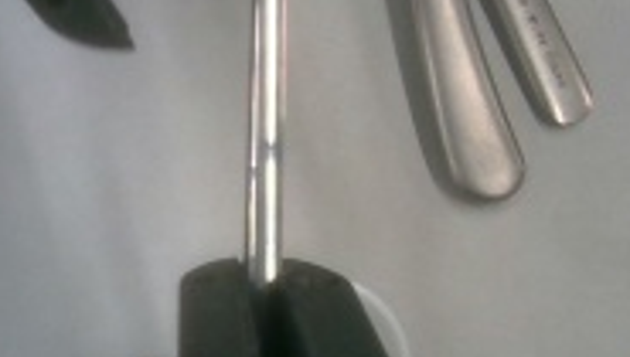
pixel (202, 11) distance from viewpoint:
7.0 in
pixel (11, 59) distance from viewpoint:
6.6 in
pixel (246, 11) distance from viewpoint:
7.1 in
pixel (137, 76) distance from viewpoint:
6.8 in
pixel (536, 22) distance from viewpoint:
7.6 in
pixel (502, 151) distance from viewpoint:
7.3 in
